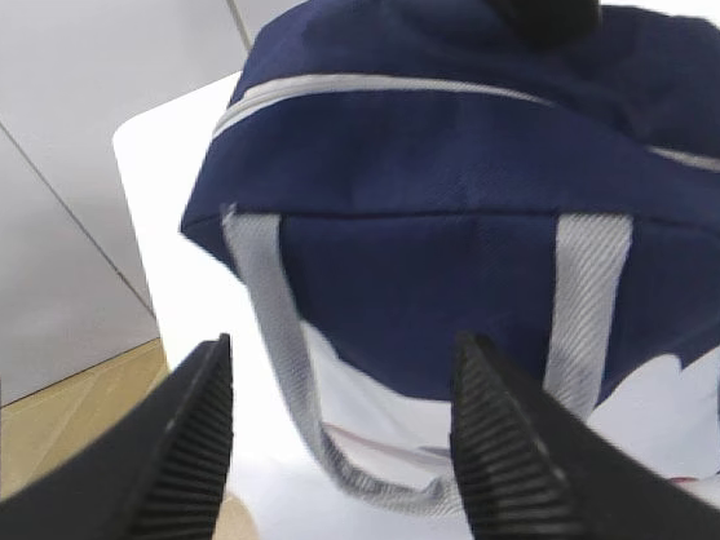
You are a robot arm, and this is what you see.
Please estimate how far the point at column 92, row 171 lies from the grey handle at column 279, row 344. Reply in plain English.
The point at column 92, row 171 and the grey handle at column 279, row 344 sit about 40.0 inches from each other.
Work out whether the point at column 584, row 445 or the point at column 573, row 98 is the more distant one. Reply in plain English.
Depth comparison of the point at column 584, row 445 and the point at column 573, row 98: the farther is the point at column 573, row 98.
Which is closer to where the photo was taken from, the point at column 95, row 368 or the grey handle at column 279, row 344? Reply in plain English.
Of the point at column 95, row 368 and the grey handle at column 279, row 344, the shallower in depth is the grey handle at column 279, row 344.
